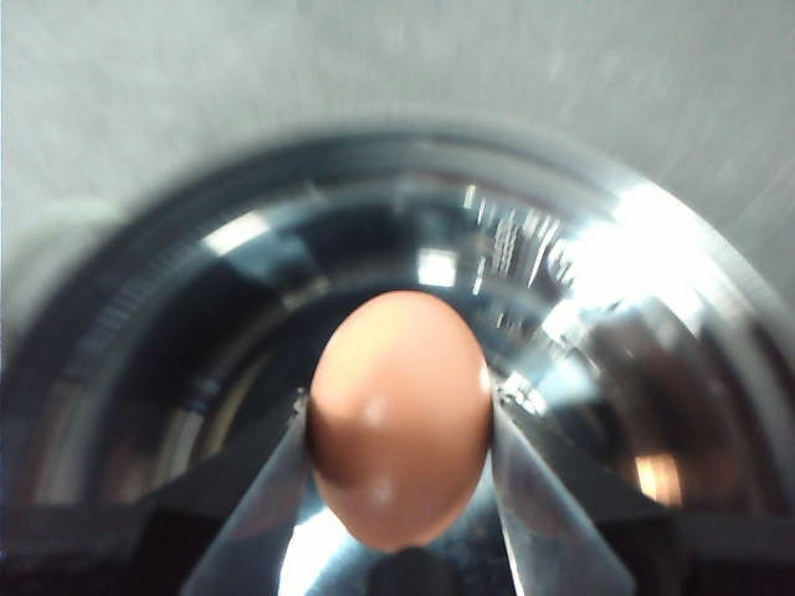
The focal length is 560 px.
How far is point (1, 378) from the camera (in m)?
0.159
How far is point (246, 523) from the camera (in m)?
0.087
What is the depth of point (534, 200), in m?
0.164
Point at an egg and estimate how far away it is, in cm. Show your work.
Pixel: (401, 384)
Edges: (399, 291), (399, 548)
Size in pixels = 548 − 291 = 257 px
True size ≈ 5.6 cm
Distance = focal length × true size / size in pixels = 560 × 5.6 / 257 = 12.2 cm
